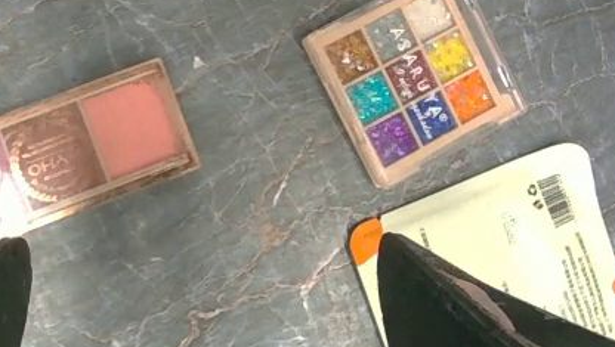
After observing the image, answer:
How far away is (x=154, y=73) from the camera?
0.246m

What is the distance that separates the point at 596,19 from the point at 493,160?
78mm

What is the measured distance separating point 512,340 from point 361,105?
0.612 feet

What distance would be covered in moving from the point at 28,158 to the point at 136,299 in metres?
0.072

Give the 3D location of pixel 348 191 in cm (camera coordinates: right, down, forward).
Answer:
(1.6, 0.7, 27.7)

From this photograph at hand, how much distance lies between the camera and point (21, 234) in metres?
0.239

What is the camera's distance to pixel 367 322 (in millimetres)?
281

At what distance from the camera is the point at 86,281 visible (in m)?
0.249

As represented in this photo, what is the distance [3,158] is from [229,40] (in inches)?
4.00

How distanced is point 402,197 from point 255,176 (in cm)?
6.5

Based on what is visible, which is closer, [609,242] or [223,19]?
[223,19]

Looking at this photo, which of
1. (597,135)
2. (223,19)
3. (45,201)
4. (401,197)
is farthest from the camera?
(597,135)

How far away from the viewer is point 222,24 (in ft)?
0.851

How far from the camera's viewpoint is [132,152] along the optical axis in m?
0.245

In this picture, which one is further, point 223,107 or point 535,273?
point 535,273

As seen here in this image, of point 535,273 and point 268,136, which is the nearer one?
point 268,136

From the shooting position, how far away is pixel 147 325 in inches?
10.10

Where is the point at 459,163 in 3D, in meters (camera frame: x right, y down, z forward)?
(0.064, -0.005, 0.290)

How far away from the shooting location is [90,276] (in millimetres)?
250

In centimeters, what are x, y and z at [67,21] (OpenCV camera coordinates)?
(-9.6, -6.1, 24.3)

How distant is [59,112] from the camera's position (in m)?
0.236

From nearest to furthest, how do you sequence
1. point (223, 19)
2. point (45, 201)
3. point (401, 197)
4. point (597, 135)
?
1. point (45, 201)
2. point (223, 19)
3. point (401, 197)
4. point (597, 135)

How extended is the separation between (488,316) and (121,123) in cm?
17.9
